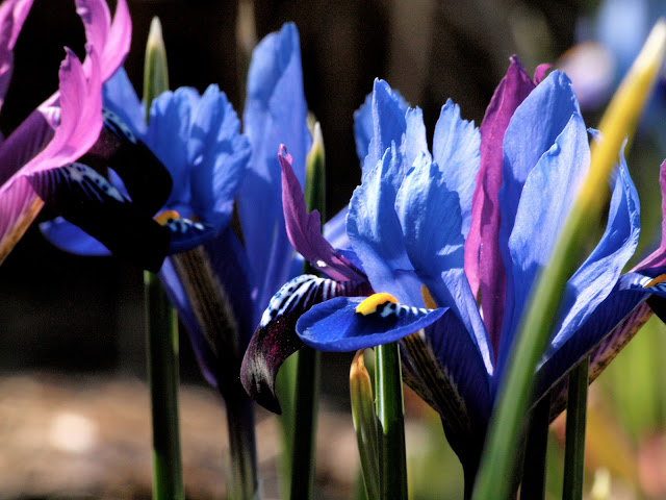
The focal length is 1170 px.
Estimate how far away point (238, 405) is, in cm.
20.9
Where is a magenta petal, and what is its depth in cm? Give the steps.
Position in the image: (488, 204)
Opposite edges: (494, 350), (513, 56)
Size in the image = √((513 - 494)² + (350 - 56)²) = 295 px
Physical size ≈ 4.4 cm
Distance from the camera = focal length × physical size / size in the image = 1170 × 4.4 / 295 = 17.5 cm
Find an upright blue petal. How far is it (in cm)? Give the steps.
Position in the image: (265, 171)
Opposite edges: (257, 321), (284, 25)
Size in the image = √((284 - 257)² + (321 - 25)²) = 297 px
Physical size ≈ 5.3 cm
Distance from the camera = focal length × physical size / size in the image = 1170 × 5.3 / 297 = 20.9 cm
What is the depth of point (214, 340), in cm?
20.8
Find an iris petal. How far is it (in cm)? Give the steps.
Position in the image: (360, 326)
Opposite edges: (297, 329), (440, 317)
Size in the image = √((440 - 297)² + (329 - 317)²) = 144 px
Physical size ≈ 2.0 cm
Distance from the camera = focal length × physical size / size in the image = 1170 × 2.0 / 144 = 16.2 cm
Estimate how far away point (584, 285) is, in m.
0.164
